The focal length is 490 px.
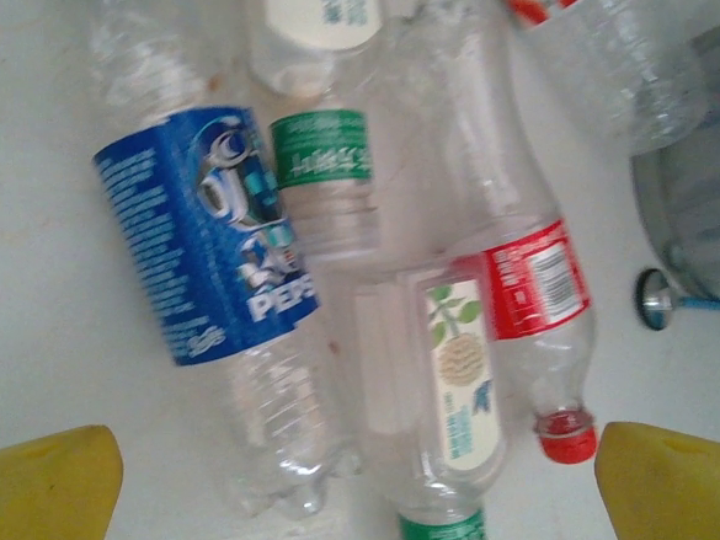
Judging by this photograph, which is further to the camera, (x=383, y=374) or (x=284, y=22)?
(x=383, y=374)

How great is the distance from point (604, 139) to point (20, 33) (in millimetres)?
341

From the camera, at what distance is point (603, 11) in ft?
0.90

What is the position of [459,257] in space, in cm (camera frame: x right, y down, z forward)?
(4.4, -0.5, 21.5)

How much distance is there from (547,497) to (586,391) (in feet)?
0.24

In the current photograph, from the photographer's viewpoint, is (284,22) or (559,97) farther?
(559,97)

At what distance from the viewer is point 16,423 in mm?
171

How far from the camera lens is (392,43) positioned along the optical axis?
22.4cm

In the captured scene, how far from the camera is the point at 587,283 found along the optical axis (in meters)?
0.33

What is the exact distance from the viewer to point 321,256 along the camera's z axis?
0.19m

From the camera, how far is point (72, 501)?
7.9 centimetres

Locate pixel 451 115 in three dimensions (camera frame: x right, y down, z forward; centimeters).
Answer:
(4.1, -7.1, 22.1)

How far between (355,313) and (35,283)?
0.400ft

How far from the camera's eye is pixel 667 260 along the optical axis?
362mm

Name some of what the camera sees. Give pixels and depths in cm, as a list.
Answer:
- green-capped bottle [453, 394]: 19.5 cm
- Pepsi bottle [207, 240]: 15.0 cm
- red-labelled bottle [531, 298]: 22.2 cm

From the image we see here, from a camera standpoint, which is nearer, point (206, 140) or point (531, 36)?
point (206, 140)

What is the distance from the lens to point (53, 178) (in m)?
0.18

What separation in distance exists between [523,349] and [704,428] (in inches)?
10.48
